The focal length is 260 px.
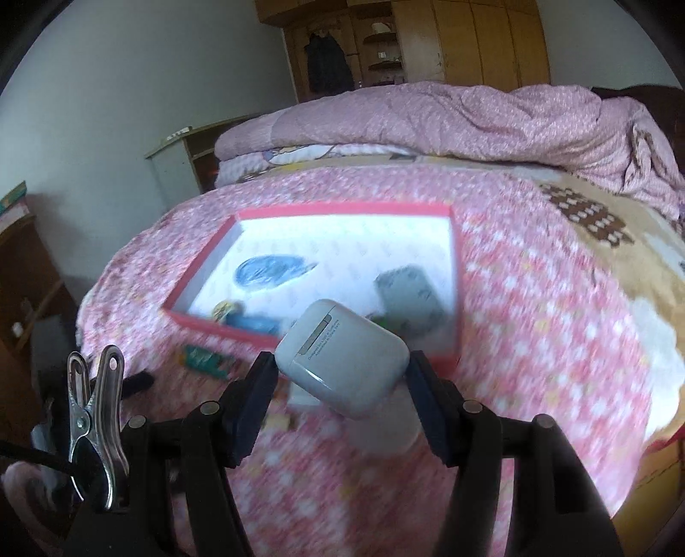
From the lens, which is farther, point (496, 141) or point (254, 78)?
point (254, 78)

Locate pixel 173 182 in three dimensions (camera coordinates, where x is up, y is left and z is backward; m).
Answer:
(0.665, 1.063, -1.302)

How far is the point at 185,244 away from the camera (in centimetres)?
38.2

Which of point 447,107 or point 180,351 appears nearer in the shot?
point 180,351

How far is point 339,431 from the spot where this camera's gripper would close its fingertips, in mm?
70

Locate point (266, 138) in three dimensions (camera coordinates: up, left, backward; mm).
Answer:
(507, 260, -761)

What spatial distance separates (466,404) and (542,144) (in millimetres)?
665

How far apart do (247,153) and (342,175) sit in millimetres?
534

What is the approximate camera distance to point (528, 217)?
297 mm

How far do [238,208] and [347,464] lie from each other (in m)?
0.465

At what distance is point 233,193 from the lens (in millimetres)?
569

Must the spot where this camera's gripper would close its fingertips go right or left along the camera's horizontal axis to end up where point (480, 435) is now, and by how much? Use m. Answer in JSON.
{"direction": "right", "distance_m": 0.038}

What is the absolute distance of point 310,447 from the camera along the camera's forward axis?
0.158m

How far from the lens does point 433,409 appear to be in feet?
0.258

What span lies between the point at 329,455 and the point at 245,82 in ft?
9.796

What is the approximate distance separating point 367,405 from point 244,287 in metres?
0.216

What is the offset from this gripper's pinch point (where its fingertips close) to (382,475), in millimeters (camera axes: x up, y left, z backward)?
(-83, -24, -7)

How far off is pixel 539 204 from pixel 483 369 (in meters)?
0.324

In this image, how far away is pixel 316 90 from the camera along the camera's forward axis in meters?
2.712

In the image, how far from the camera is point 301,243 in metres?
0.307

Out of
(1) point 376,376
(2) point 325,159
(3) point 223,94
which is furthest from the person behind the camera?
(3) point 223,94

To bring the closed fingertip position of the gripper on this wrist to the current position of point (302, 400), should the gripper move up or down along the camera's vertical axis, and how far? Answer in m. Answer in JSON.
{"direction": "down", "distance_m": 0.037}

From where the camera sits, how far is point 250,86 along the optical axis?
1996mm

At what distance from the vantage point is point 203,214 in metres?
0.476

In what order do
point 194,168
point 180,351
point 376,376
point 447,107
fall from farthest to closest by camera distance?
point 194,168 > point 447,107 > point 180,351 > point 376,376

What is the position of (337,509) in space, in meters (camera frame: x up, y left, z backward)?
(-0.142, 0.004, -0.125)
